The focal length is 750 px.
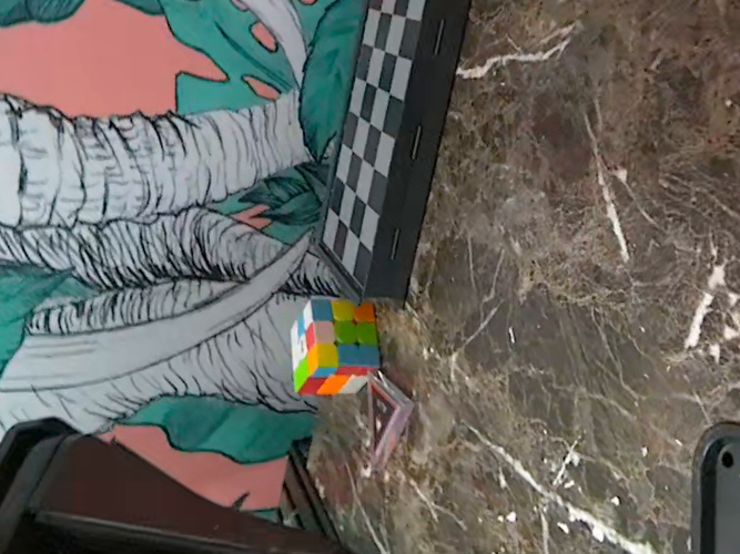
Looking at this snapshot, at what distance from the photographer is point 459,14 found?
20.54 inches

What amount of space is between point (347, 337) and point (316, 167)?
178mm

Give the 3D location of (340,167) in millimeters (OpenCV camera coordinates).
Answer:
(-23, -89, 641)

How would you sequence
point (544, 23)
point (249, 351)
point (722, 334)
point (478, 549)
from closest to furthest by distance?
1. point (722, 334)
2. point (544, 23)
3. point (478, 549)
4. point (249, 351)

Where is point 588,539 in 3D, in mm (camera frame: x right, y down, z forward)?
(111, 120, 380)

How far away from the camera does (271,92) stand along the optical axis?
688mm

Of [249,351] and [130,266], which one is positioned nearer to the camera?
[130,266]

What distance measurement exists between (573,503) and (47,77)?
50.6 centimetres

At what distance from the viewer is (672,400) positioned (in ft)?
1.083

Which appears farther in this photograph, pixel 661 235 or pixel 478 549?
pixel 478 549

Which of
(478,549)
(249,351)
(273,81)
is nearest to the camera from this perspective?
(478,549)

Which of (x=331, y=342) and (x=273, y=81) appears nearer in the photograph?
(x=331, y=342)

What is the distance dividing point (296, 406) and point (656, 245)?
52.0cm

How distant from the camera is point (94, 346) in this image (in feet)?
2.328

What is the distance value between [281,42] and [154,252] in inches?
8.18

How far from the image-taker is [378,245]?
22.24 inches

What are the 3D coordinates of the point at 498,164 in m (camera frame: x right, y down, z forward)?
(0.086, -0.070, 0.477)

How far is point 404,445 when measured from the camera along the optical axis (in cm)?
57.8

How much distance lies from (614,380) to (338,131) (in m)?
0.359

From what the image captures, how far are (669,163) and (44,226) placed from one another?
524 mm

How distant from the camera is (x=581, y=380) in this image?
38.9cm

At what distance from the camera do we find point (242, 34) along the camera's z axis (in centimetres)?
66.5

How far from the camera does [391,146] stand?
0.548 m
